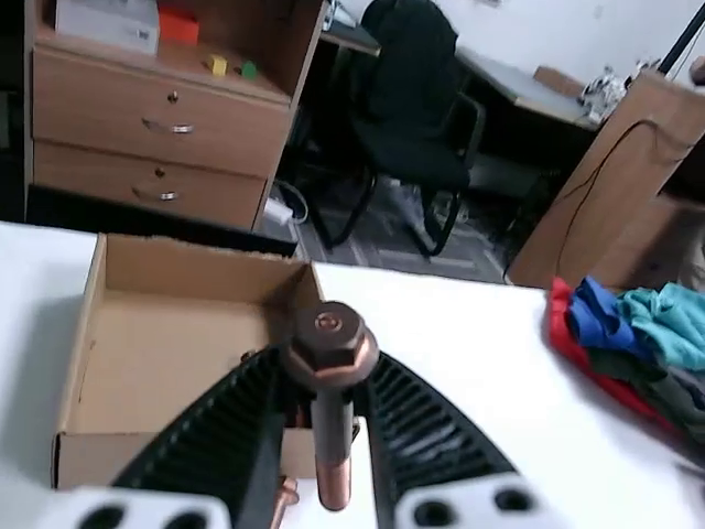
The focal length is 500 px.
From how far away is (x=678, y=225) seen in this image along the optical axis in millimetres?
2145

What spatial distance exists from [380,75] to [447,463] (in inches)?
83.15

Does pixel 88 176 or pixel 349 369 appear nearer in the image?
pixel 349 369

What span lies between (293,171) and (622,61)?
2105 mm

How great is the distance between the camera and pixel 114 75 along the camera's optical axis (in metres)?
1.036

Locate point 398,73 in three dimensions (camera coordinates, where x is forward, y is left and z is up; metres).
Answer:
(2.066, -0.187, 0.792)

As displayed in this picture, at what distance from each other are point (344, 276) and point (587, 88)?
2645 millimetres

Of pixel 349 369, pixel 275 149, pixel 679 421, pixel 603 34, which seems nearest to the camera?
pixel 349 369

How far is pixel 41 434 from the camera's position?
10.74 inches

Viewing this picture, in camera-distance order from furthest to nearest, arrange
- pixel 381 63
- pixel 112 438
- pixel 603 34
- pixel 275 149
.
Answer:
pixel 603 34, pixel 381 63, pixel 275 149, pixel 112 438

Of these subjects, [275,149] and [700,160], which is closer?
[275,149]

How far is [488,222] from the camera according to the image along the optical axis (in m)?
3.033

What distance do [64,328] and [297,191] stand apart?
205.0 centimetres

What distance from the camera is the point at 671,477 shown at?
43.1cm

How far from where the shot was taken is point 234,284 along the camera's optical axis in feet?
1.294

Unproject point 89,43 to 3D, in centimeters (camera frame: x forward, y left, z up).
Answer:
(103.1, 54.4, 45.7)

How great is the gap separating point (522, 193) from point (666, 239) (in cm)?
113.2

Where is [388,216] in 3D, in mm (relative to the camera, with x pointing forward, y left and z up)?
(2585, -184, 249)

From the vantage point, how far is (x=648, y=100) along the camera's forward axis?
6.530 ft

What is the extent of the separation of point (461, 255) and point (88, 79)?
6.240 ft

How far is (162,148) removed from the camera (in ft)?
3.868

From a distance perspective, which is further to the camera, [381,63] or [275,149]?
[381,63]

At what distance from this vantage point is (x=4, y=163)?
125.9 centimetres
